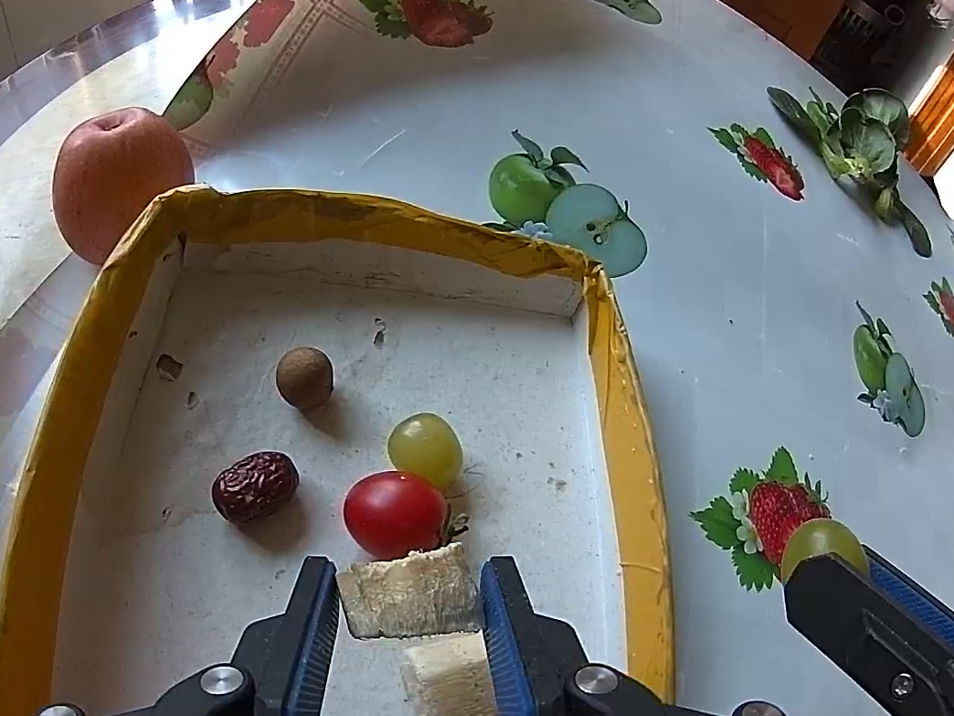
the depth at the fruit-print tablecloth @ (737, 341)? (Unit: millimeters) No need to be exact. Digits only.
266
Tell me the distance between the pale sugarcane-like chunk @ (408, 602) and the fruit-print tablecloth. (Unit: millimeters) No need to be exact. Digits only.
253
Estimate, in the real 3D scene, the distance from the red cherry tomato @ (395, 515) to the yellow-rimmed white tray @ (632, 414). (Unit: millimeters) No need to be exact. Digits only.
92
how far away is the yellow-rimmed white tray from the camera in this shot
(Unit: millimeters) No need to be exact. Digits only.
190
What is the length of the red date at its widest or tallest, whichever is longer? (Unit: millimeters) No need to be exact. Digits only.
30
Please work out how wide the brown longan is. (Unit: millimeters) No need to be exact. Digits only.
21
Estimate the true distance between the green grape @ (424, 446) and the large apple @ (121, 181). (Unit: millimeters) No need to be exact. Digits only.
166
